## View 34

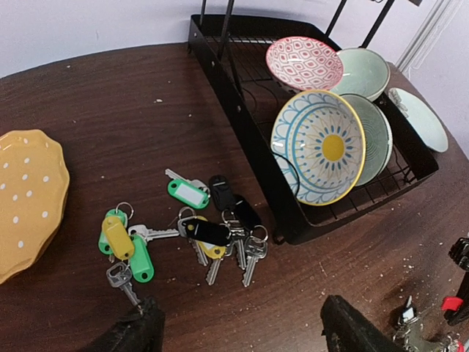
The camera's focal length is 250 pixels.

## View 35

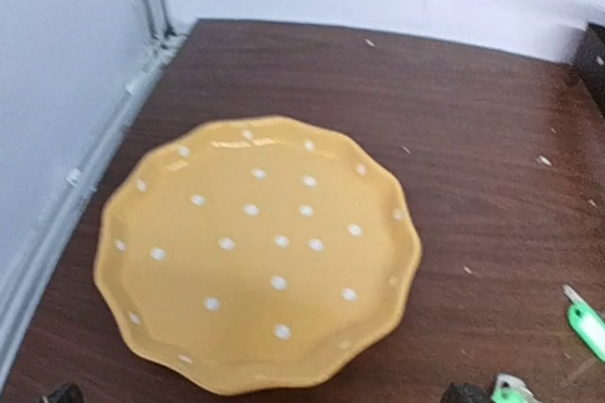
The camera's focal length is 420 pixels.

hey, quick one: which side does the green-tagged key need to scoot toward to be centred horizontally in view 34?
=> Right.
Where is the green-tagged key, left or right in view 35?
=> Right.
